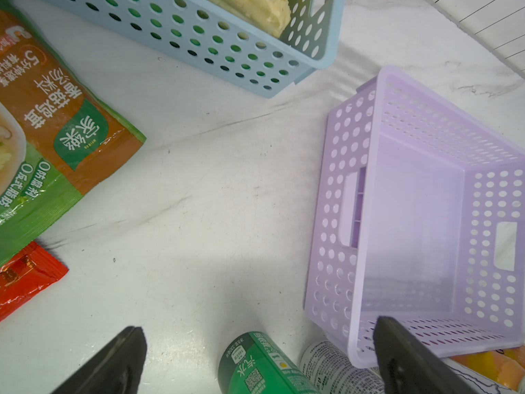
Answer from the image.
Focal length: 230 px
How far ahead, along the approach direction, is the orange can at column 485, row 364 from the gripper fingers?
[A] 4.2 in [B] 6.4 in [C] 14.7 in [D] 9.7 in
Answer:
A
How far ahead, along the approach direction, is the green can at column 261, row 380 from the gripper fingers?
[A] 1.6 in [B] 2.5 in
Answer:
A
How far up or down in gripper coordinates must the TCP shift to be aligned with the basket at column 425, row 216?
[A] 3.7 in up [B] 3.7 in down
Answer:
B
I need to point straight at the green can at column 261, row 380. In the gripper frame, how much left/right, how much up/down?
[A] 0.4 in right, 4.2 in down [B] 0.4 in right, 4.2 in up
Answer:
A
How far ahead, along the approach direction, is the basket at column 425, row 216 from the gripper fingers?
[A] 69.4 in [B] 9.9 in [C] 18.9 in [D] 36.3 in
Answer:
B
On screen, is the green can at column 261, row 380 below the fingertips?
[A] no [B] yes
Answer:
B
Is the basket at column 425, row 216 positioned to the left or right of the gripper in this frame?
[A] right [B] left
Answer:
A
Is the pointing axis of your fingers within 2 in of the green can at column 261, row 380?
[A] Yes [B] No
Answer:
B
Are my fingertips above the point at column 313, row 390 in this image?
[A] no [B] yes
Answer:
B
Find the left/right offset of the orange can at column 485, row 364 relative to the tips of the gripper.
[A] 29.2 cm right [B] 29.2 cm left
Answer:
A
